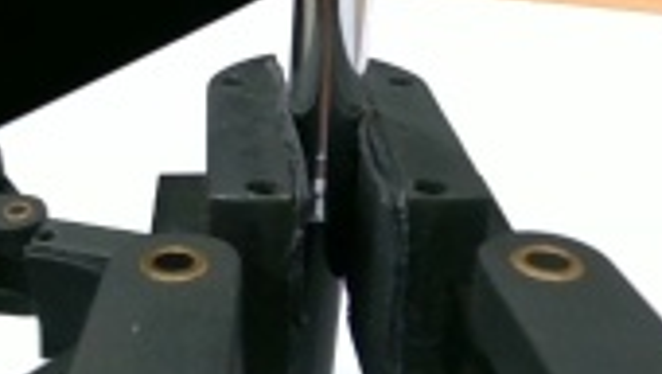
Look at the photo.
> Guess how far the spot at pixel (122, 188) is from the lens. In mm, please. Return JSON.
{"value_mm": 417}
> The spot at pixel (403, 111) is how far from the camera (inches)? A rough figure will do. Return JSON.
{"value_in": 4}
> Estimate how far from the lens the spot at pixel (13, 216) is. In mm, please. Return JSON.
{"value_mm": 146}
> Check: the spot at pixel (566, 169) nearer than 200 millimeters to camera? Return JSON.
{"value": false}
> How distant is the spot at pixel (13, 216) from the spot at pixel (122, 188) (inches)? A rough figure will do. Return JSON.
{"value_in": 11}
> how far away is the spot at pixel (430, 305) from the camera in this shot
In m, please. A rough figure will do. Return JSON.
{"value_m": 0.08}
